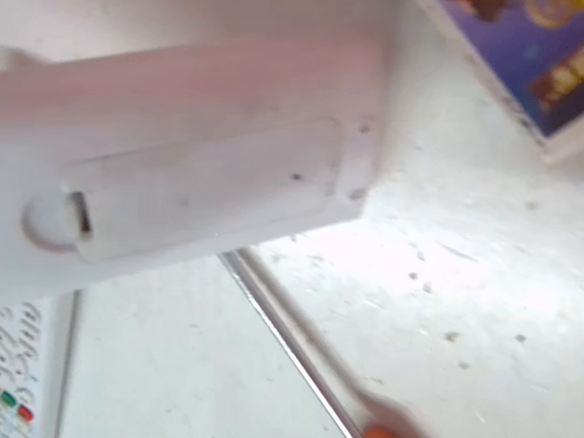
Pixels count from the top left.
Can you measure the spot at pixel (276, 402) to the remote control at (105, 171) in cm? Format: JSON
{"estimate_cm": 12.6}

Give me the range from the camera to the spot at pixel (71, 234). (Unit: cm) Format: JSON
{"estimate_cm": 10.9}

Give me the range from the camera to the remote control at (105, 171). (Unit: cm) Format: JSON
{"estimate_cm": 10.4}

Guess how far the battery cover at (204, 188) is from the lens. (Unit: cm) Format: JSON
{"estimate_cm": 11.5}

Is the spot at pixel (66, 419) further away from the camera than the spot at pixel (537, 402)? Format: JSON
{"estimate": true}

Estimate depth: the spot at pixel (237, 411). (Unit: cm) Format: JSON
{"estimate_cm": 21.4}

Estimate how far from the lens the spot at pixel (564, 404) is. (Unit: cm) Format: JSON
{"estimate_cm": 15.8}

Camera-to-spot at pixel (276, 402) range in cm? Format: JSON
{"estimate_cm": 20.4}

